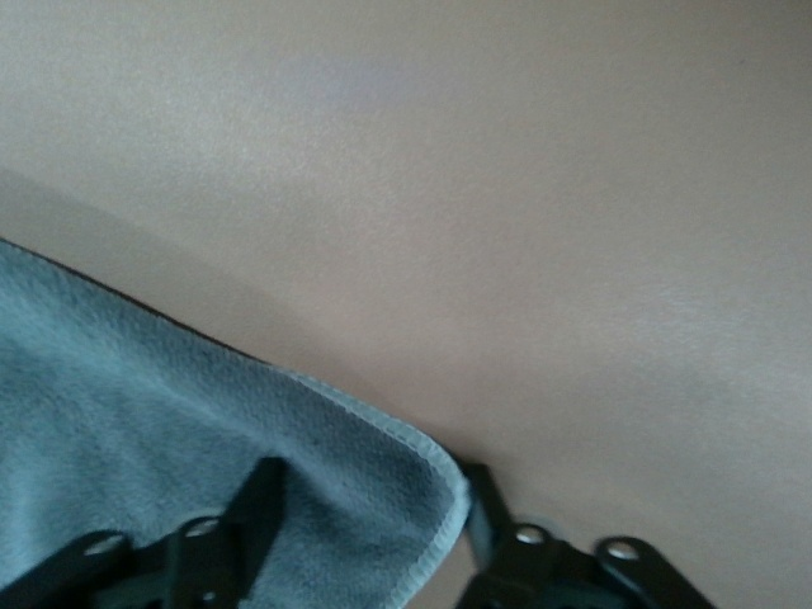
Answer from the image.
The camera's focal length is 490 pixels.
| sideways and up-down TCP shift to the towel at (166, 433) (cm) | left 6.4, then up 2.2 |
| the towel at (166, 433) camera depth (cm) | 14.9 |
